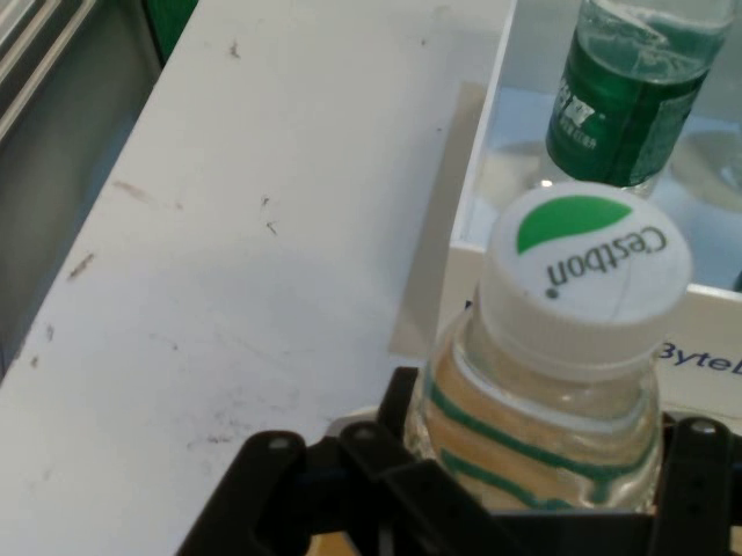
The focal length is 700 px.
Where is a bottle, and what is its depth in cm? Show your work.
Position in the image: (640, 58)
Opposite edges: (565, 71), (692, 106)
Apparent span = √((692 − 565)² + (106 − 71)²) = 132 px
Physical span ≈ 5.9 cm
Distance from the camera = focal length × physical span / apparent span = 700 × 5.9 / 132 = 31.3 cm
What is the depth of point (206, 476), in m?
0.300
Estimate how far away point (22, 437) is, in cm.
31.2
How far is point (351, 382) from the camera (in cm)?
32.7
